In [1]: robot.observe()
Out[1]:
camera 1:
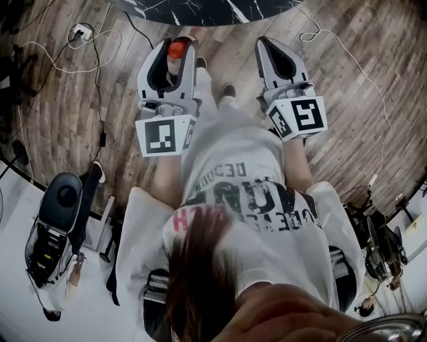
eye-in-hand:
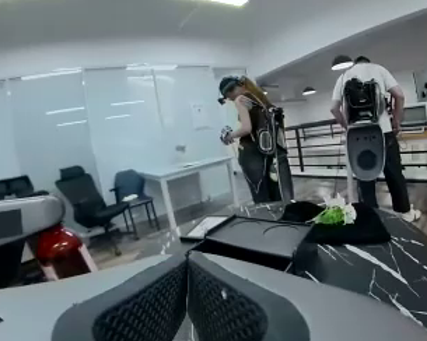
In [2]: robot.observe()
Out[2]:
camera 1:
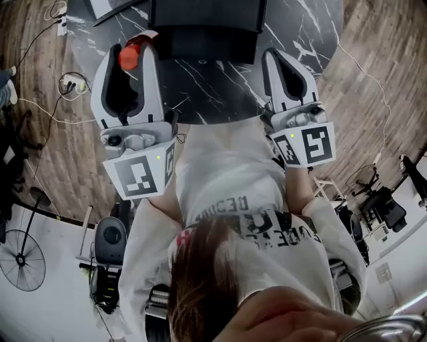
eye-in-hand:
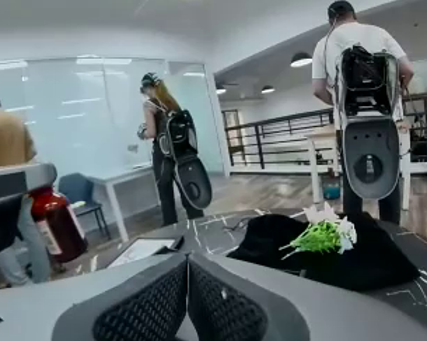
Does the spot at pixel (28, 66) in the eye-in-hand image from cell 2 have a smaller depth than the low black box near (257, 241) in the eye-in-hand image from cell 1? no
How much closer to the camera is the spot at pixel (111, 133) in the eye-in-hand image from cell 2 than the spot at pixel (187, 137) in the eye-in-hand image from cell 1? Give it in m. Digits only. 0.73
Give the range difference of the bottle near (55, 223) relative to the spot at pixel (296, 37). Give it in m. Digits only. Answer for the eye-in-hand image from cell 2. -2.63
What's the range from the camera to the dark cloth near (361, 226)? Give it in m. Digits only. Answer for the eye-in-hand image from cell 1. 0.54
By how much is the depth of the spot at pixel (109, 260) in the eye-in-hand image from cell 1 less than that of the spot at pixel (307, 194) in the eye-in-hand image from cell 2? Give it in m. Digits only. 0.60
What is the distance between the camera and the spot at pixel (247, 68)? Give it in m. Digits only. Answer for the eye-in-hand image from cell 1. 4.19
